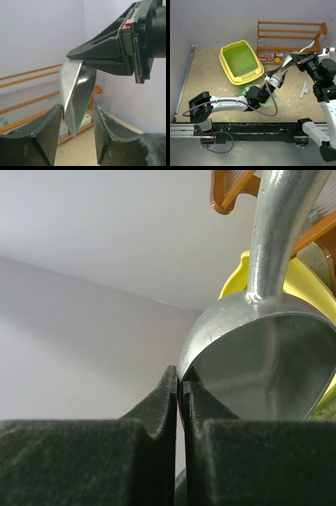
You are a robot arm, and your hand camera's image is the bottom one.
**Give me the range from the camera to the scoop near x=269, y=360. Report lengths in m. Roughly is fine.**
0.16

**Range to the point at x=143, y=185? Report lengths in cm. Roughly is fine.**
60

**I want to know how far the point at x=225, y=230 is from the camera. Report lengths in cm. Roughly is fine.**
68

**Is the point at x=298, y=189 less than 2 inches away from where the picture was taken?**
no

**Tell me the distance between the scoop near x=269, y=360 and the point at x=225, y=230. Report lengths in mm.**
600

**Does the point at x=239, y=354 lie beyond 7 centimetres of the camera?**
yes

